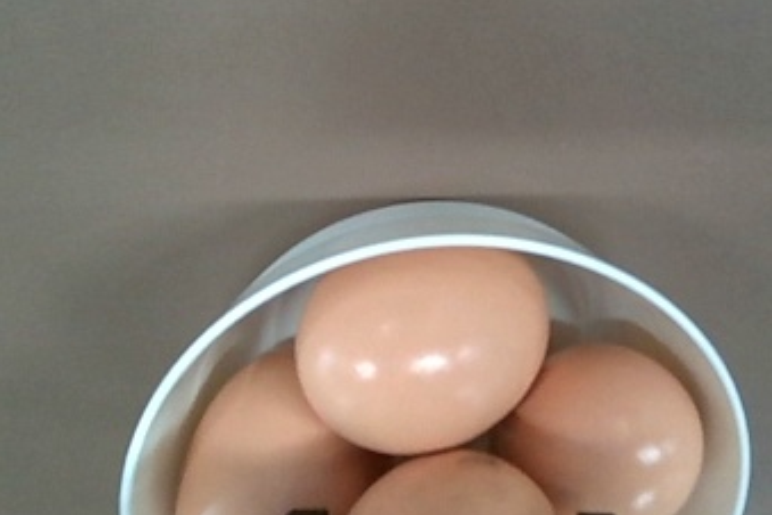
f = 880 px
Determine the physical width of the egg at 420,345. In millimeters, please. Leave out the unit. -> 45
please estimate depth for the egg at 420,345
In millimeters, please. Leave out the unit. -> 149
